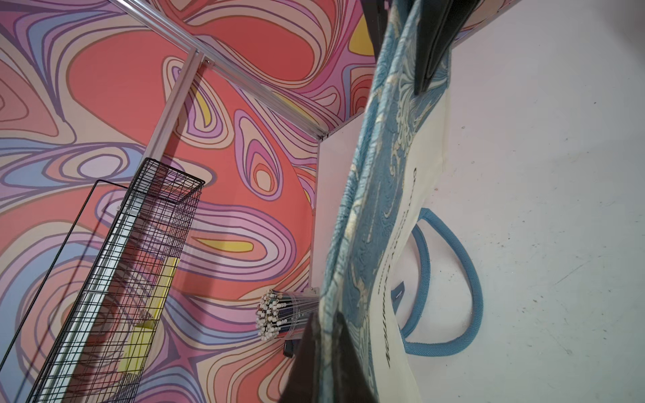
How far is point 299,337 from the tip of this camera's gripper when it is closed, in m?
0.420

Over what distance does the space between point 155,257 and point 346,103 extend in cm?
67.2

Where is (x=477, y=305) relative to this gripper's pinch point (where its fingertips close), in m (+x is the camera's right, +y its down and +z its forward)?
(0.238, 0.105, 0.254)

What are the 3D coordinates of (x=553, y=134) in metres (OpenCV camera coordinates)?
(0.352, -0.092, 0.345)

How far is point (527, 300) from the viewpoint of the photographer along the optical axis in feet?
1.021

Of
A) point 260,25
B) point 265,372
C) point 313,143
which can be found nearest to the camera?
point 265,372

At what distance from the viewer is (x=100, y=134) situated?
459 mm

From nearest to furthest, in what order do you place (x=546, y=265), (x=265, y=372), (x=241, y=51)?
(x=546, y=265) < (x=265, y=372) < (x=241, y=51)

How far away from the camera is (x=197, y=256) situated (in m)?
0.519

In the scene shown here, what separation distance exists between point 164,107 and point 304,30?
0.384 m

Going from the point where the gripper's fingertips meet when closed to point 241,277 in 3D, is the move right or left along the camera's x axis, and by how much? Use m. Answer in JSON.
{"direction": "left", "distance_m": 0.209}

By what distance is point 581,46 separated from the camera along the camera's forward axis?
353 millimetres

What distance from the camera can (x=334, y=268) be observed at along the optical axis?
8.0cm

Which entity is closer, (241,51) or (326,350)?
(326,350)

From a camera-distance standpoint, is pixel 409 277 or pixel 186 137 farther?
pixel 186 137

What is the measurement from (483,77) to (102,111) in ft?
2.584

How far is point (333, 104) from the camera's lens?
2.555 feet

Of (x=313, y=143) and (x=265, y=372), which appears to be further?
(x=313, y=143)

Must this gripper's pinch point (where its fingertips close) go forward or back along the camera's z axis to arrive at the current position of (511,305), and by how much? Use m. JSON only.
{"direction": "forward", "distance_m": 0.227}

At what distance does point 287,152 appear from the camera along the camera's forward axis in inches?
30.53

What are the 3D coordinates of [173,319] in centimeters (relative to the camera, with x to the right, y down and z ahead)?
(-30.7, 23.2, 45.9)

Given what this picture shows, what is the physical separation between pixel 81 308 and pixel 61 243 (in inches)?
4.79

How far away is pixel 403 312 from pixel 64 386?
535 mm

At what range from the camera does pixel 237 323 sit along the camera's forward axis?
532 millimetres

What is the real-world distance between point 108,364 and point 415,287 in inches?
21.84

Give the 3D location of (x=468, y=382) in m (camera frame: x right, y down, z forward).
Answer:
(0.211, 0.253, 0.331)

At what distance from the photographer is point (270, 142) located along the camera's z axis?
73.8 cm
